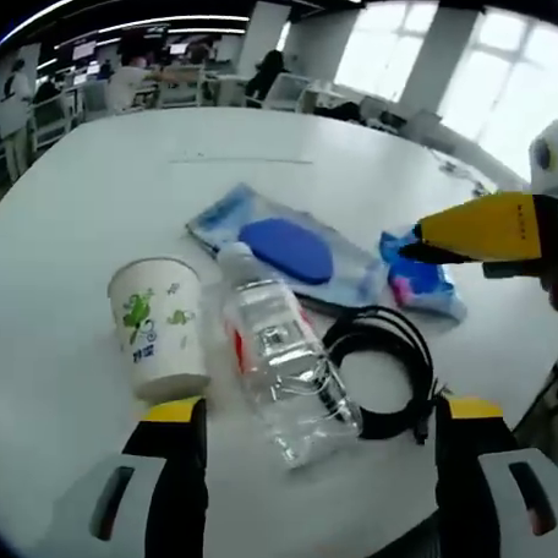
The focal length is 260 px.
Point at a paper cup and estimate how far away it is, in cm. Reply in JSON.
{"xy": [158, 326], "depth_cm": 12.9}
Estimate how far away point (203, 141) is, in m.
0.473
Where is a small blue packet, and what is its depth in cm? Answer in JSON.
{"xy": [424, 283], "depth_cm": 28.3}
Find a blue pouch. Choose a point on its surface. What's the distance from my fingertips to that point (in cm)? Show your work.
Where the fingertips would meet: at (308, 390), depth ~ 12.4 cm
Blue pouch: at (282, 249), depth ~ 27.0 cm
Ahead = object depth - fingertip depth = 27.0 - 12.4 = 14.6 cm
Right of the fingertips ~ -3.0 cm
Down from the fingertips ~ -9.4 cm
Distance = sqrt(ahead**2 + right**2 + down**2) = sqrt(14.6**2 + (-3.0)**2 + (-9.4)**2) = 17.6 cm
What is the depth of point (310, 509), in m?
0.127
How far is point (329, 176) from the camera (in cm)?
46.9
